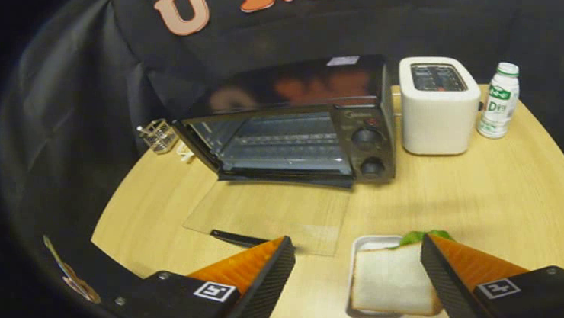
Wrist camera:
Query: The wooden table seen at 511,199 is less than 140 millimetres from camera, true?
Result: nope
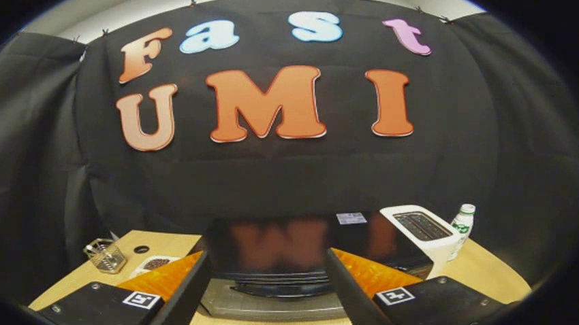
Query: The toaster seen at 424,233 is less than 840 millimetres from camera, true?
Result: yep
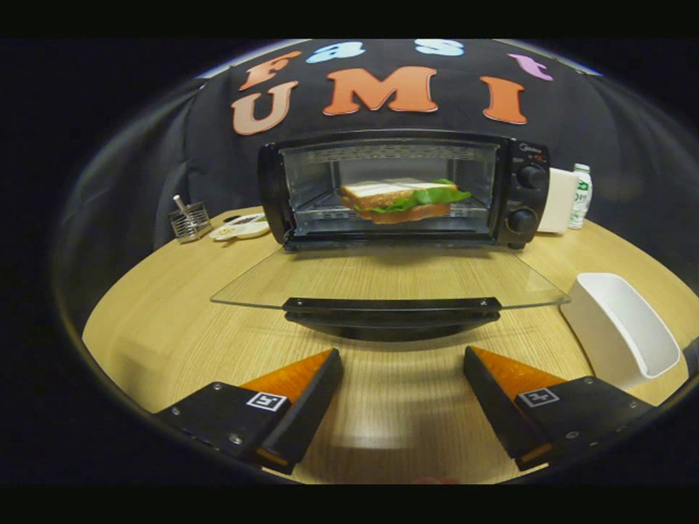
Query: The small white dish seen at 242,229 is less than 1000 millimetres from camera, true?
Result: yep
